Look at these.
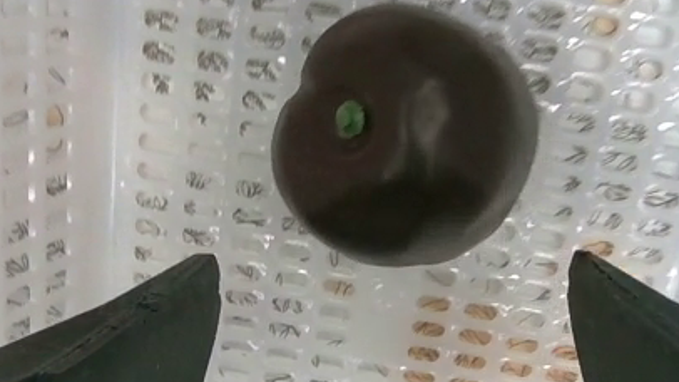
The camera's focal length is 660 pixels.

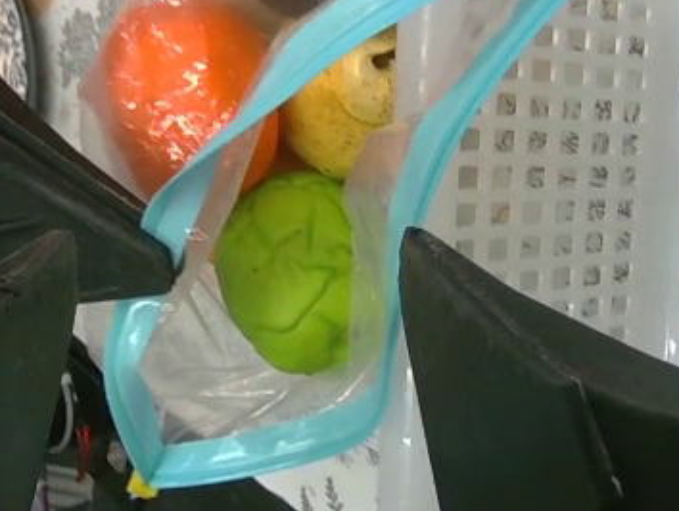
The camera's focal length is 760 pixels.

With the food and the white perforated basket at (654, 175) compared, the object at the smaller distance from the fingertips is the food.
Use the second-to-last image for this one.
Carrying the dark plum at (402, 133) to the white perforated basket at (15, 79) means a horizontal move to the left in the frame.
